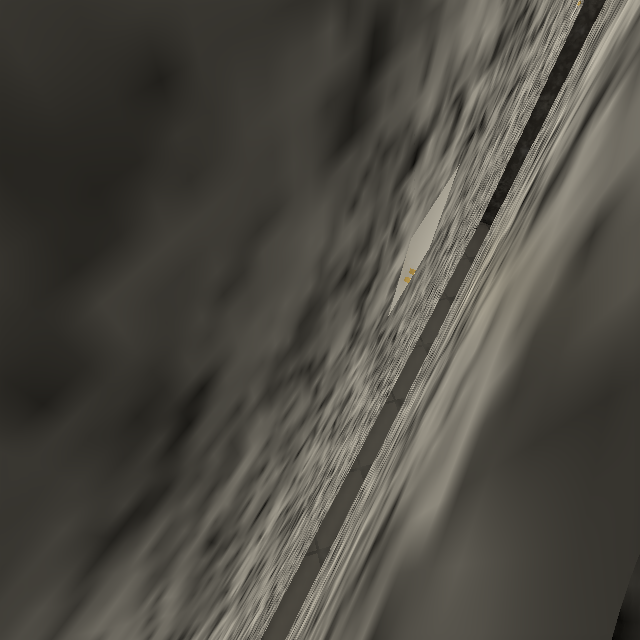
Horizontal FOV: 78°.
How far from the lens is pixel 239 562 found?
11.22 inches

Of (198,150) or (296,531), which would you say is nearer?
(198,150)

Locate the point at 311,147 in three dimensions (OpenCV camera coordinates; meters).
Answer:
(-0.002, -0.046, 0.106)

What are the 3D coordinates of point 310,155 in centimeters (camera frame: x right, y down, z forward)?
(-0.3, -4.5, 10.7)

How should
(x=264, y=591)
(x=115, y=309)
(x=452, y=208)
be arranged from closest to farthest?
1. (x=115, y=309)
2. (x=452, y=208)
3. (x=264, y=591)

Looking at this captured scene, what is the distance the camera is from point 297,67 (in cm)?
8.5

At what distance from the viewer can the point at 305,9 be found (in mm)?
78

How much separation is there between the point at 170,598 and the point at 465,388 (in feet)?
0.58

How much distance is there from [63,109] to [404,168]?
7.07 inches

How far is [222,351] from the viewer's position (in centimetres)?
11.3

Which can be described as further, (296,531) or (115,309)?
(296,531)

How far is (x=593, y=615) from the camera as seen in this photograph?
0.58 inches

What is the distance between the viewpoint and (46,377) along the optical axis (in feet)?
0.20

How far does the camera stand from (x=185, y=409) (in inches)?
4.27

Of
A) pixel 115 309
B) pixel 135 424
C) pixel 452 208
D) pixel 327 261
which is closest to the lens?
pixel 115 309

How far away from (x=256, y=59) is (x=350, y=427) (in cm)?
58.8

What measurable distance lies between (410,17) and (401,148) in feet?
0.20

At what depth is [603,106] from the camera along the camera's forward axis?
0.267 feet

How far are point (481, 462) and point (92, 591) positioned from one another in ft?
0.39

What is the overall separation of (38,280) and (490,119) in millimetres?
501

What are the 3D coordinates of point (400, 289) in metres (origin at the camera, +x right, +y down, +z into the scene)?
(0.083, -0.031, 0.405)

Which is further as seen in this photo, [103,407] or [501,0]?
[501,0]

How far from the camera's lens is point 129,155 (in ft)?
0.19
